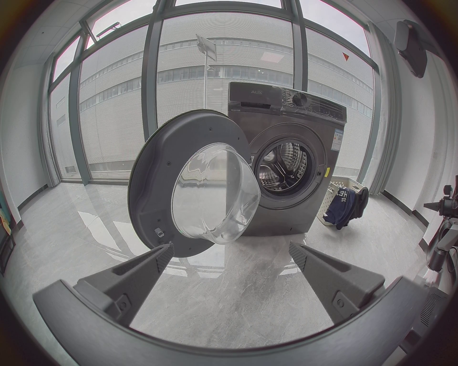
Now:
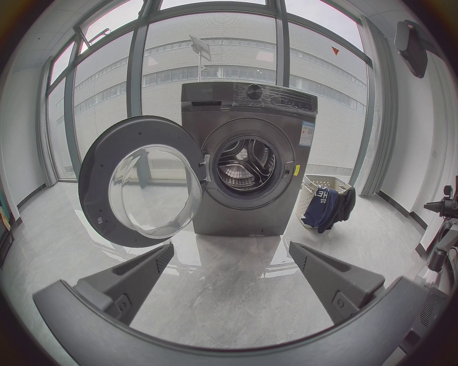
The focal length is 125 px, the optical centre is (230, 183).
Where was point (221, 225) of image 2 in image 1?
[253, 225]
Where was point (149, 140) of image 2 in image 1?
[216, 138]
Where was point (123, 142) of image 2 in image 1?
[194, 137]
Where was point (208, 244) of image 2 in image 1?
[240, 245]
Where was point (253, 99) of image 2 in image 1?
[299, 106]
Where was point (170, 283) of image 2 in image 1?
[209, 287]
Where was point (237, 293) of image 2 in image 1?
[277, 290]
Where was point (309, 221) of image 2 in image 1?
[330, 219]
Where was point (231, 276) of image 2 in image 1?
[269, 273]
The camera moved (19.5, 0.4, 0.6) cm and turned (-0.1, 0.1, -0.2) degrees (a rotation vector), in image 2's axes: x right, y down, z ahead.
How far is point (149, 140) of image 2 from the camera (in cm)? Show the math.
Match in image 1: (216, 138)
Lens distortion: too large to triangulate
Depth by eye: about 30.4 cm
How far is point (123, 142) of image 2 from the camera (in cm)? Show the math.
Match in image 1: (194, 137)
Lens distortion: too large to triangulate
Depth by eye: about 24.9 cm
